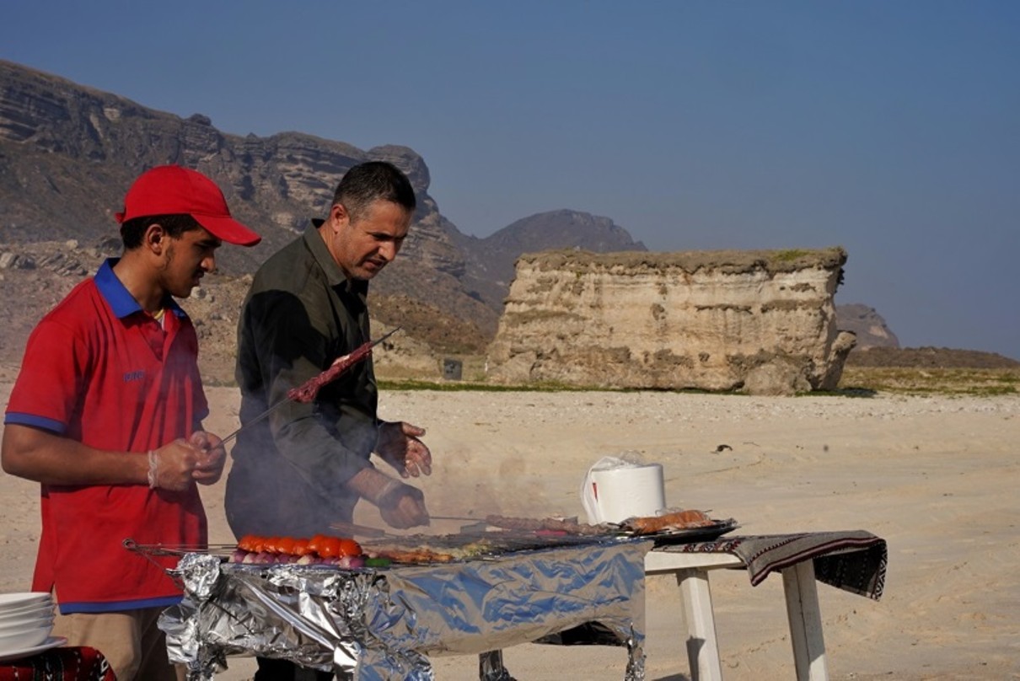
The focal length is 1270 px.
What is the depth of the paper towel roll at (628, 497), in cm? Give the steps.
Opposite edges: (592, 485), (664, 485)
Actual span ≈ 28.3 cm
Apparent span = 664 − 592 = 72 px
Depth = focal length × actual span ÷ apparent span = 1270 × 28.3 ÷ 72 = 499.2 cm
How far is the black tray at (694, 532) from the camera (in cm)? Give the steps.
Opposite edges: (653, 542), (739, 525)
Actual span ≈ 32.9 cm
Apparent span = √((739 − 653)² + (542 − 525)²) = 88 px
Depth = focal length × actual span ÷ apparent span = 1270 × 32.9 ÷ 88 = 474.8 cm
